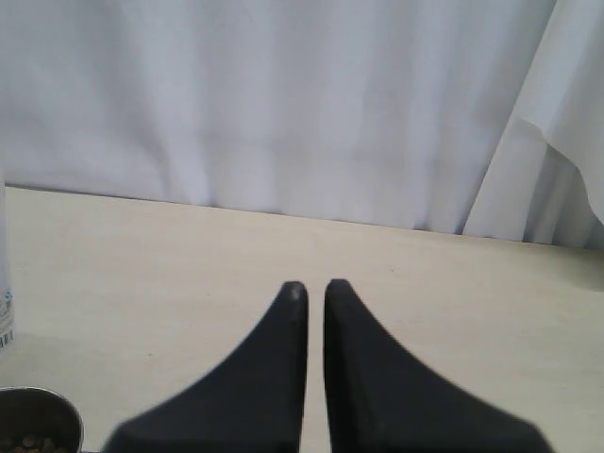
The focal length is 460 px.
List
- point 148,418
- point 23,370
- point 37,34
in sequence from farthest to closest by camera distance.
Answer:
point 37,34, point 23,370, point 148,418

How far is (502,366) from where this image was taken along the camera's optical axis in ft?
1.536

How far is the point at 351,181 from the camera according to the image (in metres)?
0.703

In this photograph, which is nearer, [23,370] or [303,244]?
[23,370]

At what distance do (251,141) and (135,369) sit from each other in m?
0.367

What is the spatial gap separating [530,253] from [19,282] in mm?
697

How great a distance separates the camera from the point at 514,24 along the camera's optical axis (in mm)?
598

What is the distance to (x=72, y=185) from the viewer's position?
70.4 cm

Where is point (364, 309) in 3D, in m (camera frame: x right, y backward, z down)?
(0.014, -0.099, 0.022)

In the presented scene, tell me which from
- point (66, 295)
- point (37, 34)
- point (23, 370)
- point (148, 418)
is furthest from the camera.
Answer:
point (37, 34)

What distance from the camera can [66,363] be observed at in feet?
1.281

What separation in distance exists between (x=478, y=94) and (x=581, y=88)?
0.127m

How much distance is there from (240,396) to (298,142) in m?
0.620

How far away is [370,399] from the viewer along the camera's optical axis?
0.209ft

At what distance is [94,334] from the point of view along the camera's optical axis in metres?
0.428

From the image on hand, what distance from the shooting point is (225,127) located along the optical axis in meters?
0.663

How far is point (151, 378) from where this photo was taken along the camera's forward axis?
38.9 centimetres

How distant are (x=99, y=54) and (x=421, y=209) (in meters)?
0.508

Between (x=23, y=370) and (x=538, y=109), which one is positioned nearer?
(x=23, y=370)

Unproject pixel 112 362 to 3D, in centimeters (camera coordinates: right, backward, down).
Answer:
(-16.0, -39.9, 13.3)

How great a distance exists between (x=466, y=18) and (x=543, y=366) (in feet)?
1.375

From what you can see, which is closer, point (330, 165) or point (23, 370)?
point (23, 370)

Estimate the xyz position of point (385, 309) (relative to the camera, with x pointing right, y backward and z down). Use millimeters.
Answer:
(97, -532, 116)
